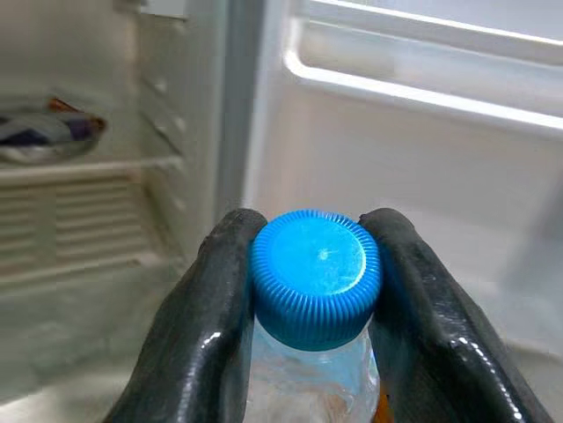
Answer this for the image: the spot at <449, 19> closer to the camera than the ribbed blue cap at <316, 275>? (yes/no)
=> no
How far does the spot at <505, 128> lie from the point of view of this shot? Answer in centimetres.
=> It's about 26.7 centimetres away.
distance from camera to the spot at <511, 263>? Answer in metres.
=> Somewhere near 0.362 metres.
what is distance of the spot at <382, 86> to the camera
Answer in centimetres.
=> Its depth is about 25.8 centimetres.
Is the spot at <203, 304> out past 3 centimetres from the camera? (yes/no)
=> yes
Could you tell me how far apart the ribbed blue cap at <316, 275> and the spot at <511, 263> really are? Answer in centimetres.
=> Somewhere around 37.1 centimetres.
